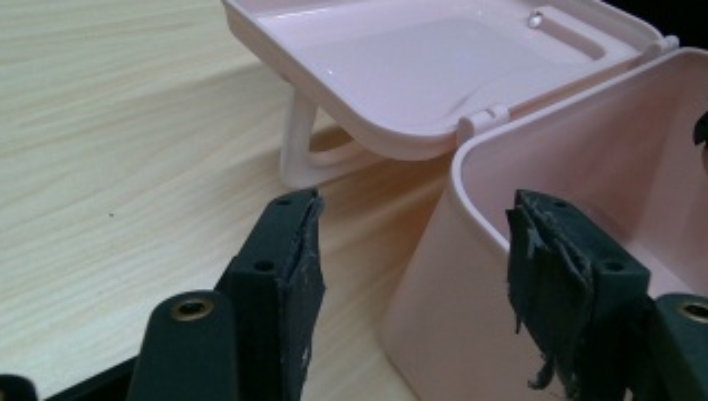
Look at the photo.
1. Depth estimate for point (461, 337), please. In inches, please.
7.3 inches.
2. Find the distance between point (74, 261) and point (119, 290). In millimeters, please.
29 millimeters.
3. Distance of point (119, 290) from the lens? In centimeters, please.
24.3 centimeters.
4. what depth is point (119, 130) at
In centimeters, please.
30.8 centimeters.
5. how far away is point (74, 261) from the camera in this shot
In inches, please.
9.8 inches.
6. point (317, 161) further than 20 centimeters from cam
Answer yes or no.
Yes.
